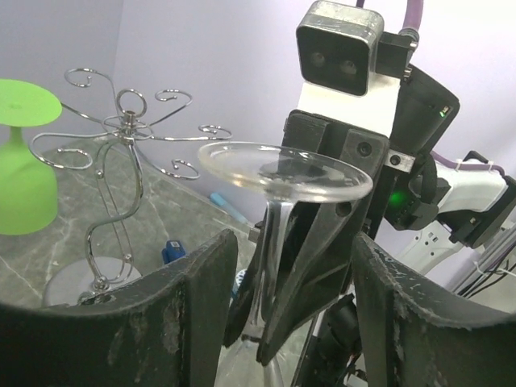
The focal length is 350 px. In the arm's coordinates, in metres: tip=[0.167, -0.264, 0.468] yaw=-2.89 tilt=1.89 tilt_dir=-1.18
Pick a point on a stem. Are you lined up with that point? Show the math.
Stem: at (279, 209)
Spot straight below the gripper: (278, 265)
Gap right in the picture ≈ -0.009 m
Gap up in the picture ≈ 0.010 m
Picture right, in the arm's axes = (cos(yaw), sin(yaw)) = (cos(-2.89), sin(-2.89)) = (-0.969, -0.249)
Picture up, in the arm's axes = (-sin(yaw), cos(yaw)) = (0.249, -0.969)
Move = gap right × picture right + gap up × picture up = -0.009 × (-0.969, -0.249) + 0.010 × (0.249, -0.969) = (0.011, -0.007) m
Target = tip + move = (0.167, -0.264) + (0.011, -0.007) = (0.178, -0.271) m
Distance to move = √(0.011² + (-0.007)²) = 0.013 m
Lined up (within 0.02 m)? 0.013 < 0.02, so yes
